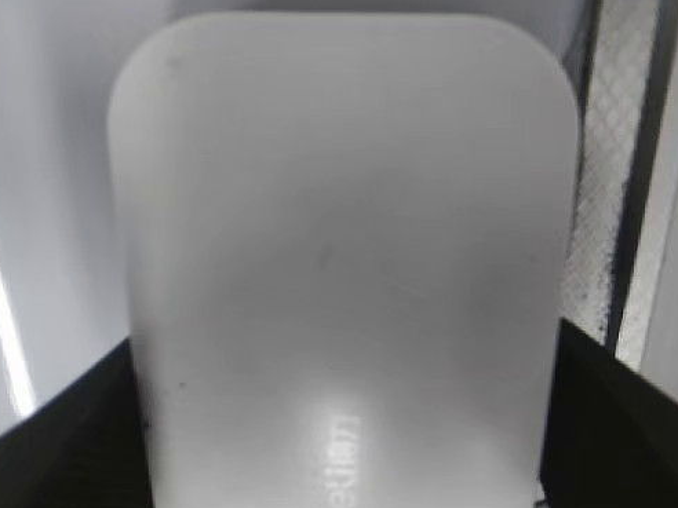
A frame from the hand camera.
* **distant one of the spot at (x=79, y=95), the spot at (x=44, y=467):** The spot at (x=79, y=95).
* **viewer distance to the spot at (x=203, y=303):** 9.6 centimeters.
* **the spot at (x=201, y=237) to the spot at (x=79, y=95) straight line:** 4.5 centimeters.
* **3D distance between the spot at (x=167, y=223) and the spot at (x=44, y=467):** 3.3 centimeters.
